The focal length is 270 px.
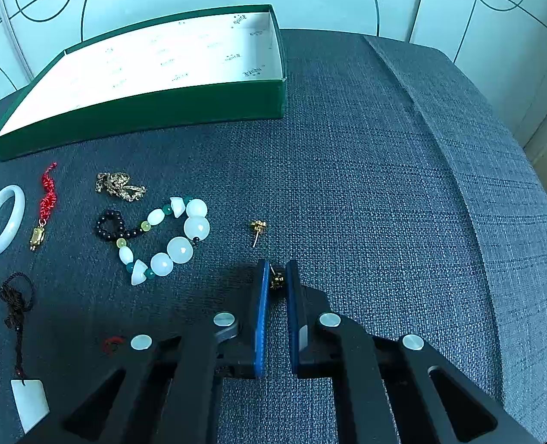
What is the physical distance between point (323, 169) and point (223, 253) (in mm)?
82

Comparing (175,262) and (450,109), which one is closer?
(175,262)

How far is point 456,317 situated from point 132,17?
0.511 metres

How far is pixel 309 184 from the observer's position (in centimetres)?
16.1

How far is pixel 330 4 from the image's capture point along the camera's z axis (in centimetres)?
28.5

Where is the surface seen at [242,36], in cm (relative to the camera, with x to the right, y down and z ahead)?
(-4.0, -22.8, 27.0)

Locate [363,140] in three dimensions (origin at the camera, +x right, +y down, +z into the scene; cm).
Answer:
(6.7, -6.0, 18.2)

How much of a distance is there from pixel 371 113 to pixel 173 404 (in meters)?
0.227

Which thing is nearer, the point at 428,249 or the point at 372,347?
the point at 372,347

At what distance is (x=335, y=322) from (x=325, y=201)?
9.4 cm

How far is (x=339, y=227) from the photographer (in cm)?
14.7

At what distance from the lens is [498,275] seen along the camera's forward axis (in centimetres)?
12.9

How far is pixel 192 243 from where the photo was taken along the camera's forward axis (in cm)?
13.5

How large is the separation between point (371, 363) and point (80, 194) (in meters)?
0.202

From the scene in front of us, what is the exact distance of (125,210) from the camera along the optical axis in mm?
151

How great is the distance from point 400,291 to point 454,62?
52.7 cm

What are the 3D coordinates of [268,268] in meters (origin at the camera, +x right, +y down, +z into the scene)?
(-0.002, 0.022, 0.121)

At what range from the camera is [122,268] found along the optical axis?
0.133m

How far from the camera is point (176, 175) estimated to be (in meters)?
0.165

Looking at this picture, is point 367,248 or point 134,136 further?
point 134,136

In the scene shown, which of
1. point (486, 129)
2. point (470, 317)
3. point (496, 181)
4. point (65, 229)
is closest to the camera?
point (470, 317)

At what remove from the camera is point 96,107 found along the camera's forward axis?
0.156 m

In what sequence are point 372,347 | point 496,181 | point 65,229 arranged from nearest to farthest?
point 372,347 → point 65,229 → point 496,181
